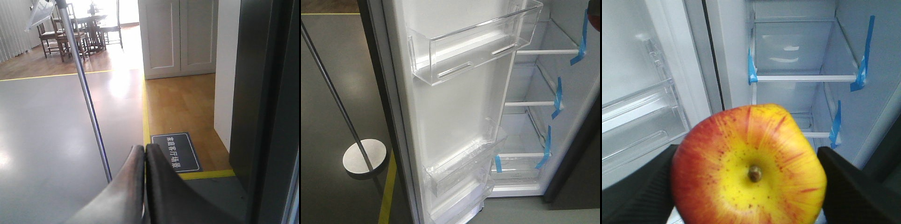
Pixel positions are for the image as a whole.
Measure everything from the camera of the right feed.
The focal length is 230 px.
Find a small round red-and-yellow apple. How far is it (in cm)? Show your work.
Position in the image: (749, 158)
Opposite edges: (672, 164), (820, 164)
Span in pixels = 820 - 672 = 148 px
Physical span ≈ 6.0 cm
Distance = focal length * physical span / span in pixels = 230 * 6.0 / 148 = 9.3 cm
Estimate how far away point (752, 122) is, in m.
0.096
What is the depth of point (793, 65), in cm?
97.7
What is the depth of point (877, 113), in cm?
52.3
